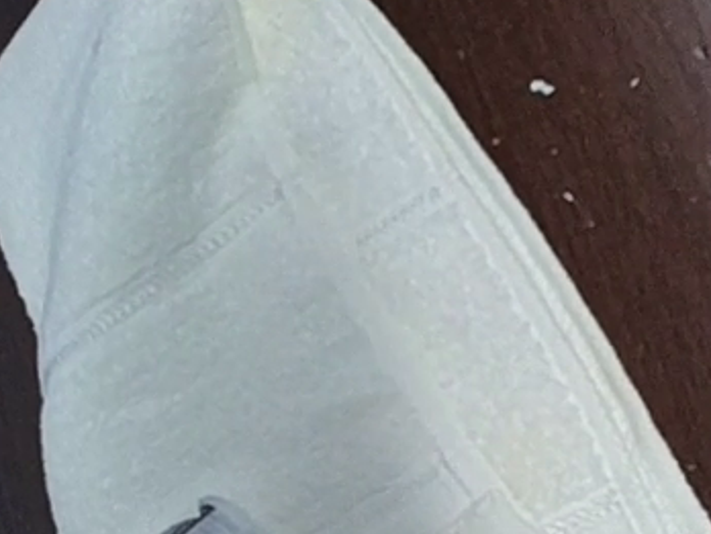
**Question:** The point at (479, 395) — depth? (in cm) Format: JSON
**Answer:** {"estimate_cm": 13.1}

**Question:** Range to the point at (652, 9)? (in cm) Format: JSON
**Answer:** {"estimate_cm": 12.8}

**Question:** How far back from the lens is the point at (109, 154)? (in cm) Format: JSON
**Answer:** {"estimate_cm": 14.2}

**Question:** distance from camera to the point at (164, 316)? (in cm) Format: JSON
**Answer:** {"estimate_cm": 15.1}

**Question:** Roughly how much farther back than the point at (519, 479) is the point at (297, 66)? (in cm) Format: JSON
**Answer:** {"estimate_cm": 2.7}

